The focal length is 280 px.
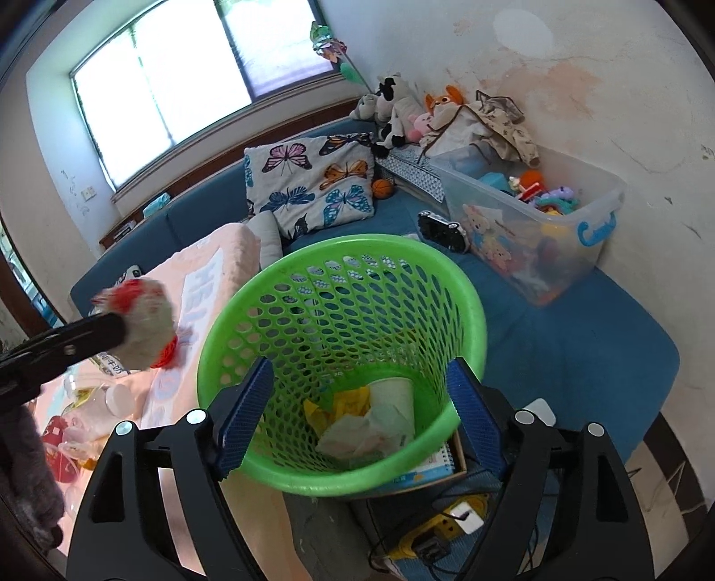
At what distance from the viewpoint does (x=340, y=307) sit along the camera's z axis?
374mm

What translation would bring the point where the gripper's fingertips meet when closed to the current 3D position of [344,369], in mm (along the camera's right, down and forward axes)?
(-27, 98, 313)

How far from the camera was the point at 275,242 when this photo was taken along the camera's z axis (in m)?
0.958

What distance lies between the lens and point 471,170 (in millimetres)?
675

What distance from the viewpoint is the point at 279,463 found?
0.180 metres

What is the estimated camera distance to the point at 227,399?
0.082m

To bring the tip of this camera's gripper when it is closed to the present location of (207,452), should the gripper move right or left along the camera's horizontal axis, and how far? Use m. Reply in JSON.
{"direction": "left", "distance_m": 0.045}

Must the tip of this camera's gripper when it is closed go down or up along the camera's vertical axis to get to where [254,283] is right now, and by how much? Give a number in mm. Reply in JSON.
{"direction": "up", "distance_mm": 43}

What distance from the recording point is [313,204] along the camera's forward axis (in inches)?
42.35

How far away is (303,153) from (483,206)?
85.2cm

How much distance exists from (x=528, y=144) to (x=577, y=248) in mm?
330

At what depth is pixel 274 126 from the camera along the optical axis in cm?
153.2

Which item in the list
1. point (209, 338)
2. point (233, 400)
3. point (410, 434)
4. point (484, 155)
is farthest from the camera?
point (484, 155)

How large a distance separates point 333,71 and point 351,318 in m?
2.042

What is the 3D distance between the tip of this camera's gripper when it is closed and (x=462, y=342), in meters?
0.116

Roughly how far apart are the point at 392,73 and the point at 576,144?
3.022ft

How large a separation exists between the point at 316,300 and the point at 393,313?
0.104 meters

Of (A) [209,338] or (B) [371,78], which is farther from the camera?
(B) [371,78]

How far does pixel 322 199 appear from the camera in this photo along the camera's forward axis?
1073mm

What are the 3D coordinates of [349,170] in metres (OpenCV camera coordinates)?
(-0.047, -0.507, 1.115)

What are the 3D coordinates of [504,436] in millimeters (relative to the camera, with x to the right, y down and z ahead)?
(43, 44, 65)

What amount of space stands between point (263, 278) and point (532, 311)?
0.529m

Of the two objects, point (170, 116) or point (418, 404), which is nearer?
point (418, 404)

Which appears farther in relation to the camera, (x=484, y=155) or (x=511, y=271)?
(x=484, y=155)

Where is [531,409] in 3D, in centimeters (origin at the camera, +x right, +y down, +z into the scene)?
(29.0, 20.5, 36.7)

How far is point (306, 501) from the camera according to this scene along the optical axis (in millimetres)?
257

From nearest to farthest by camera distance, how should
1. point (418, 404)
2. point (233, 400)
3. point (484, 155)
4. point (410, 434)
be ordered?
point (233, 400) < point (410, 434) < point (418, 404) < point (484, 155)
